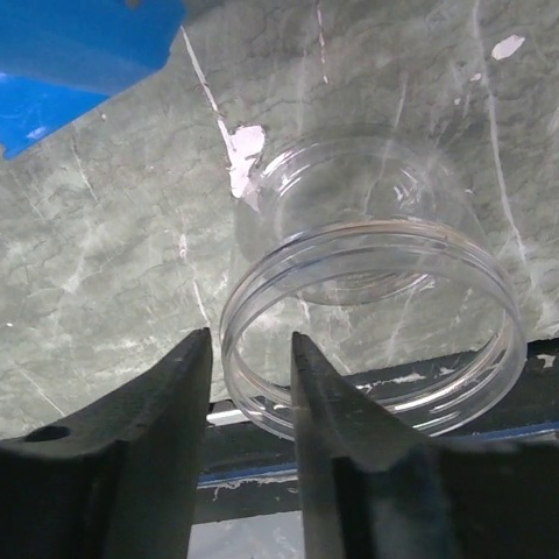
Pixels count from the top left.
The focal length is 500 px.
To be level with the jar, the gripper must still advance 1.0 cm.
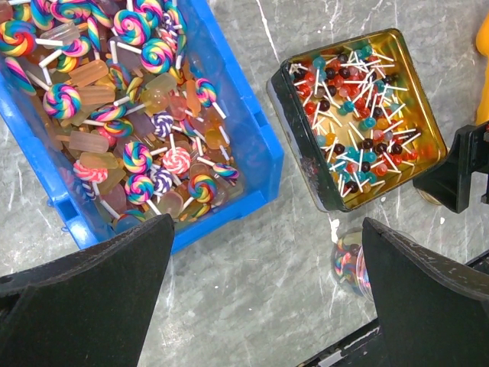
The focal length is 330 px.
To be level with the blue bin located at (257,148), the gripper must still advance 11.3 cm.
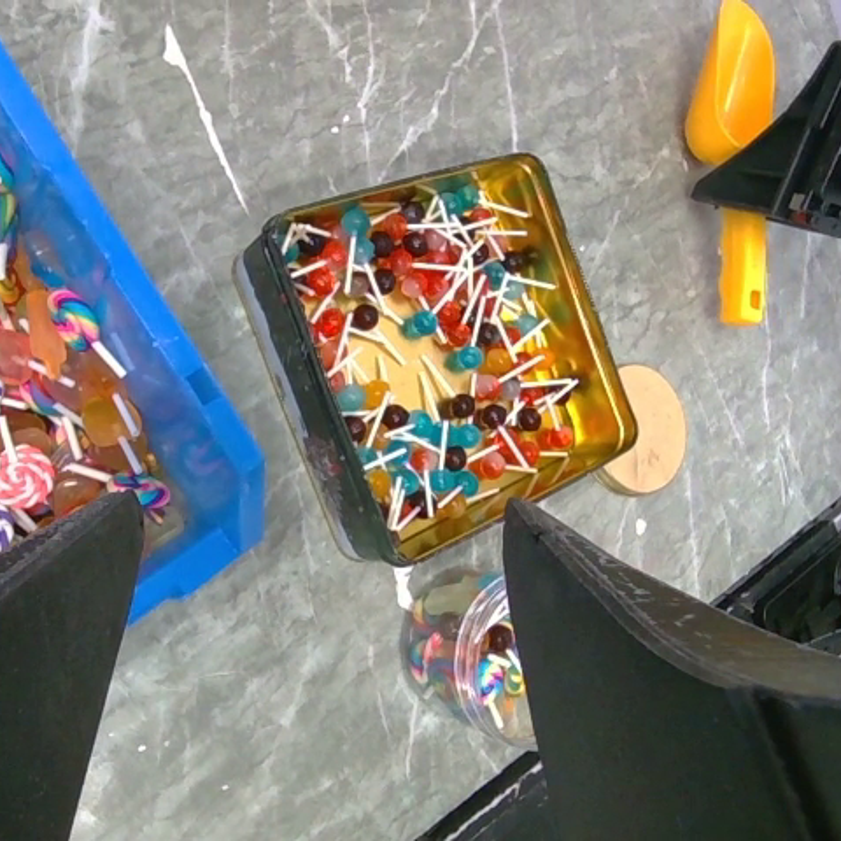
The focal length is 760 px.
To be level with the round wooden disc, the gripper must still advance 19.6 cm.
